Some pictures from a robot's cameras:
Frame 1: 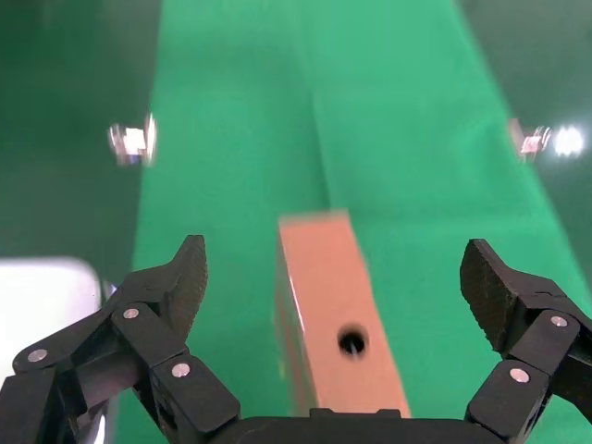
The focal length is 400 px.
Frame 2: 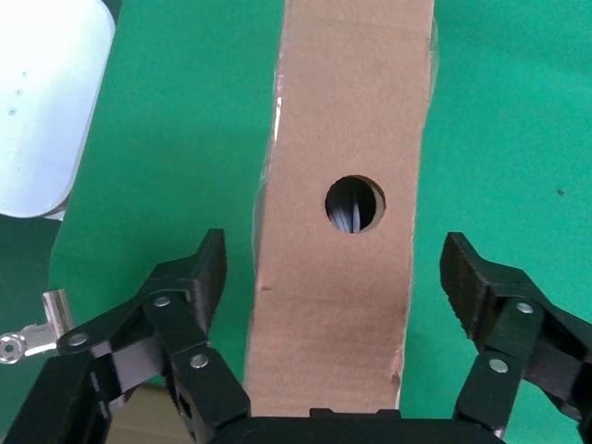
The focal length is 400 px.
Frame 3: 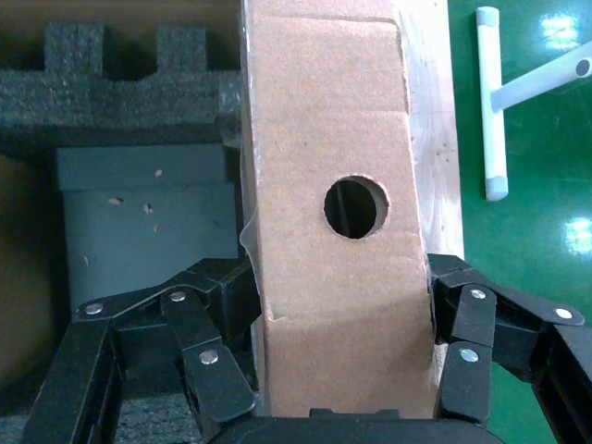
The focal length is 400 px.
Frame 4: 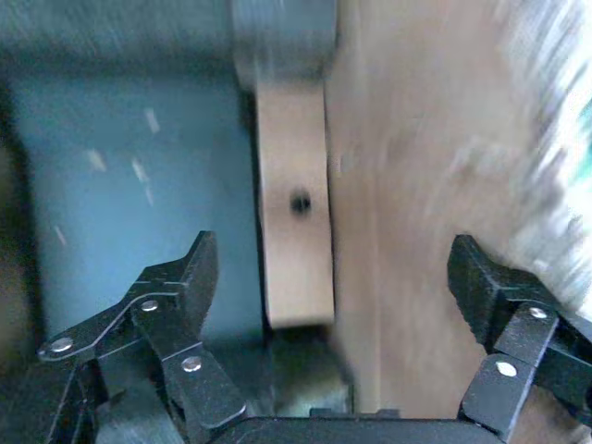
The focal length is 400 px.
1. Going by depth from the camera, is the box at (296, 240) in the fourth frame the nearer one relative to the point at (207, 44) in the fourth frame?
nope
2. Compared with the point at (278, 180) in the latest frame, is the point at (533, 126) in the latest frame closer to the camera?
yep
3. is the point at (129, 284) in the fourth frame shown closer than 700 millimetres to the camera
yep
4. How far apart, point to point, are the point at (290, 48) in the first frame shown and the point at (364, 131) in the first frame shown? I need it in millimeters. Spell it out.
two hundred twenty-nine millimetres
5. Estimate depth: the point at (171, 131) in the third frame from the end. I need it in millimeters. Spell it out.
three hundred seventy-eight millimetres
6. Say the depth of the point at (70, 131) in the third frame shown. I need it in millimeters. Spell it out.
three hundred forty millimetres
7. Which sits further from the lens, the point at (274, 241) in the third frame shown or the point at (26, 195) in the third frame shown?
the point at (26, 195) in the third frame shown
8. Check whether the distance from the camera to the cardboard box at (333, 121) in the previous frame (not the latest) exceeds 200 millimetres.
nope
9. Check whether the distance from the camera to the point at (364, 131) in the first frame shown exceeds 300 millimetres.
yep
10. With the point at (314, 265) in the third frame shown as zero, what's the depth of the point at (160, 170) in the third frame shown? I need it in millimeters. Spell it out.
two hundred ninety-five millimetres
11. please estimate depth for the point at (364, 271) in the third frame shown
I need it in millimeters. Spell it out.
one hundred nineteen millimetres
